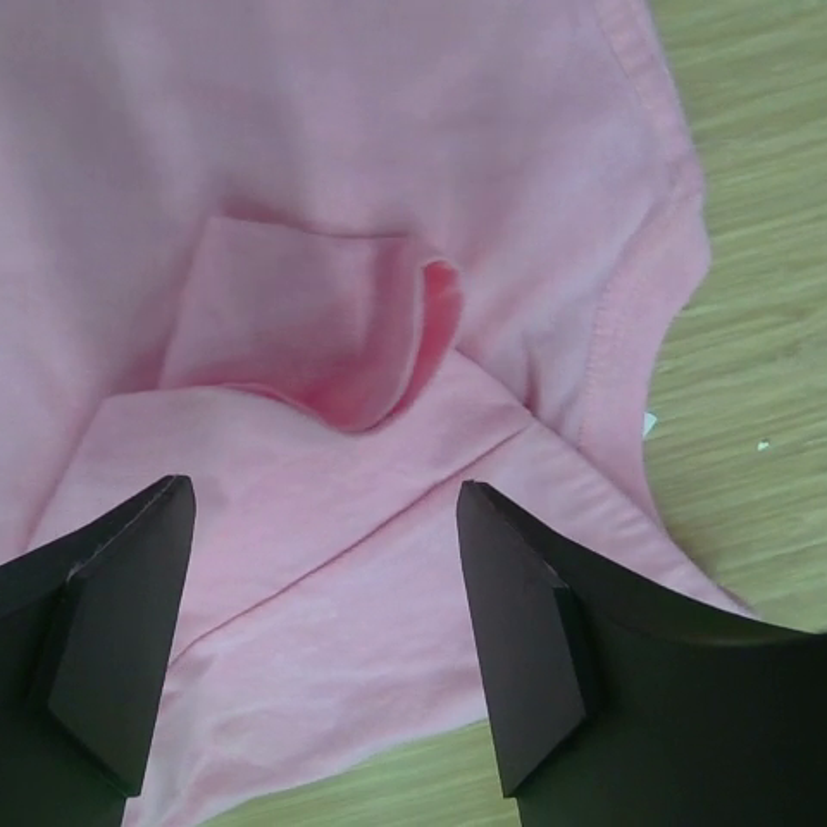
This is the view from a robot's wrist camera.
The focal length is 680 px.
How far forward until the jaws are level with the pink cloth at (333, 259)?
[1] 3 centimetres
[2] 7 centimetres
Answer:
[2] 7 centimetres
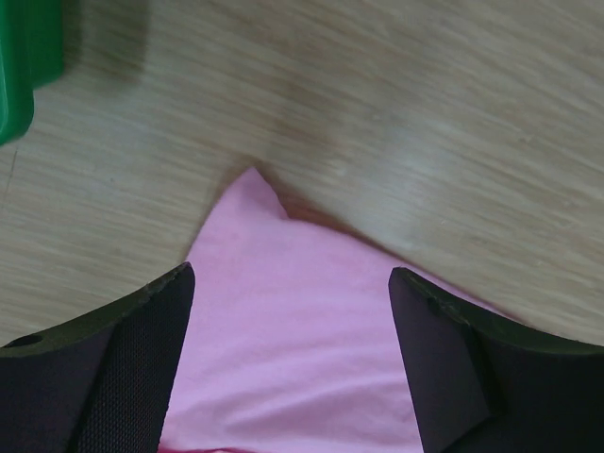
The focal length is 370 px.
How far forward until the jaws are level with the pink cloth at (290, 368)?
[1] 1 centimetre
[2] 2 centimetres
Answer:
[1] 1 centimetre
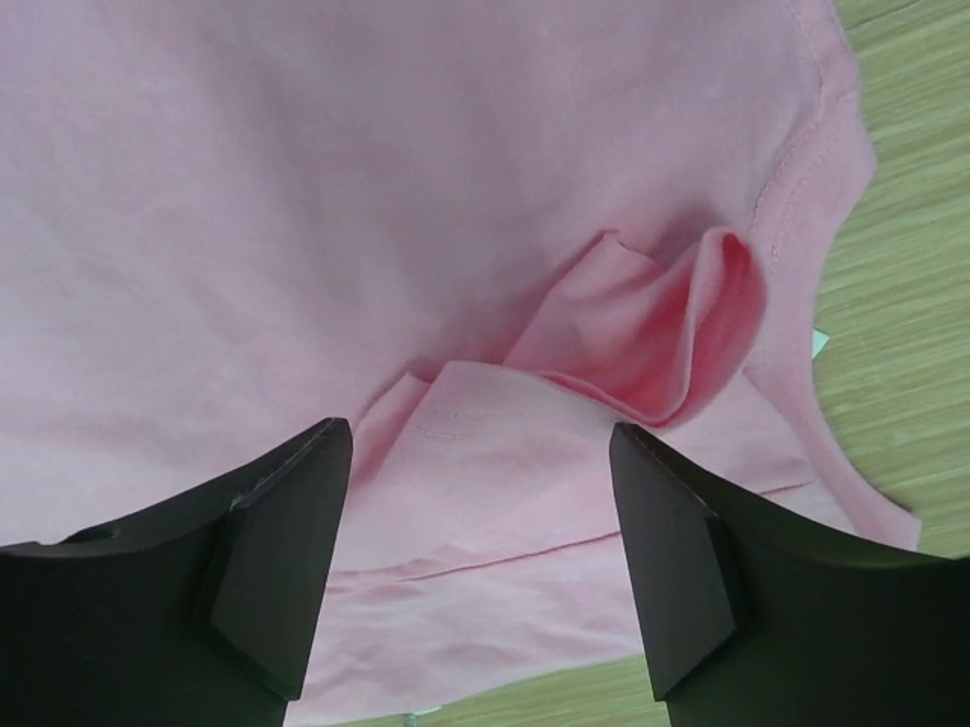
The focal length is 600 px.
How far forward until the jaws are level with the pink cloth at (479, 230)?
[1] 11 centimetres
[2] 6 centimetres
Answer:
[2] 6 centimetres
